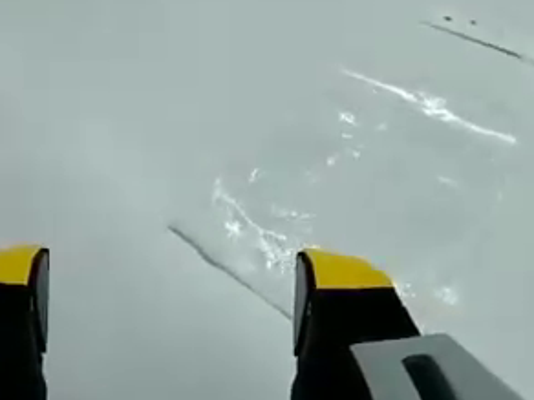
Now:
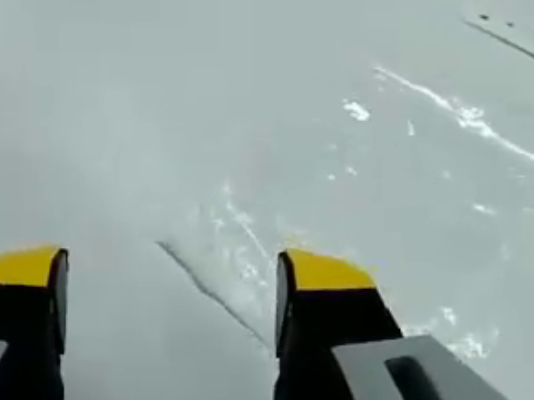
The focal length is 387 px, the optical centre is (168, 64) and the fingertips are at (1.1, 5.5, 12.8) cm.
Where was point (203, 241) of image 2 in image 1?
[204, 228]
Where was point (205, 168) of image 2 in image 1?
[202, 170]
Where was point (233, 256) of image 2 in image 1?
[233, 238]
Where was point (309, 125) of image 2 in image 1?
[292, 128]
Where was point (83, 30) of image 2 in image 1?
[83, 58]
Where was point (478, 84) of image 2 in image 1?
[446, 80]
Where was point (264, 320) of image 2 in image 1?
[266, 286]
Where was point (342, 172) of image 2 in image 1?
[324, 165]
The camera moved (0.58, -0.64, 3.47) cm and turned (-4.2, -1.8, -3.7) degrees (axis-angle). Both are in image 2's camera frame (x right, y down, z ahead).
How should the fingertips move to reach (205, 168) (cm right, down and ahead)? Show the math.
Same point in image 1: (202, 170)
Lens distortion: small
With the camera's turn undone = (202, 170) rotated by (4.2, 1.8, 3.7) degrees = (208, 143)
Disparity in y = 143 − 168 = -25 px
Pixels from centre = 143 − 64 = 79 px
Depth = (focal length × move down − pixels from centre × move ahead) / disparity = (387 × (-0.64) − 79 × 3.47) / (-25) = (-247.68 − 274.13) / (-25) = -521.81 / (-25) = 20.9 cm
Right of the camera ≈ 2.1 cm
Down from the camera ≈ 5.8 cm
Offset = (right, down, depth) − fingertips = (2.1, 5.8, 20.9) − (1.1, 5.5, 12.8) = (1.0, 0.3, 8.1) cm
Between the fingers? no
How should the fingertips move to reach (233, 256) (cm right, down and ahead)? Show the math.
Same point in image 1: (233, 238)
Lens distortion: large, but it has little effect on this depth
With the camera's turn undone = (233, 238) rotated by (4.2, 1.8, 3.7) degrees = (233, 210)
Disparity in y = 210 − 256 = -46 px
Pixels from centre = 210 − 64 = 146 px
Depth = (focal length × move down − pixels from centre × move ahead) / disparity = (387 × (-0.64) − 146 × 3.47) / (-46) = (-247.68 − 506.62) / (-46) = -754.3 / (-46) = 16.4 cm
Right of the camera ≈ 3.0 cm
Down from the camera ≈ 9.1 cm
Offset = (right, down, depth) − fingertips = (3.0, 9.1, 16.4) − (1.1, 5.5, 12.8) = (1.9, 3.6, 3.6) cm
Between the fingers? no
